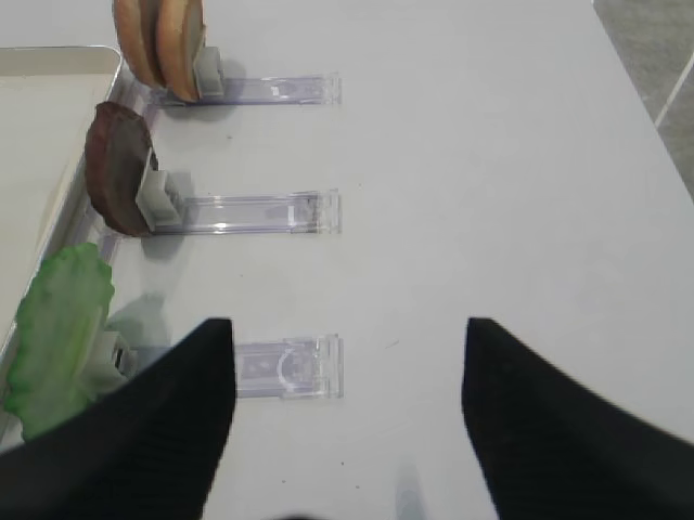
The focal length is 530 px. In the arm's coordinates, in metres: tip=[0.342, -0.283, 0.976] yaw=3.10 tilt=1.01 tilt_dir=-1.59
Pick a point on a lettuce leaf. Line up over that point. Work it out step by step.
Lettuce leaf: pixel (61, 330)
Spot straight below the gripper: (358, 513)
Error right in the picture: about -0.149 m
Error up in the picture: about 0.072 m
Picture right, in the arm's axes = (cos(yaw), sin(yaw)) = (cos(3.10), sin(3.10)) = (-0.999, 0.042)
Picture up, in the arm's axes = (-sin(yaw), cos(yaw)) = (-0.042, -0.999)
Move = error right * picture right + error up * picture up = -0.149 * (-0.999, 0.042) + 0.072 * (-0.042, -0.999) = (0.146, -0.078) m
Target = tip + move = (0.342, -0.283) + (0.146, -0.078) = (0.488, -0.361) m
Distance to move = sqrt(0.146^2 + (-0.078)^2) = 0.166 m
Already lined up (within 0.02 m)? 0.166 >= 0.02, so no
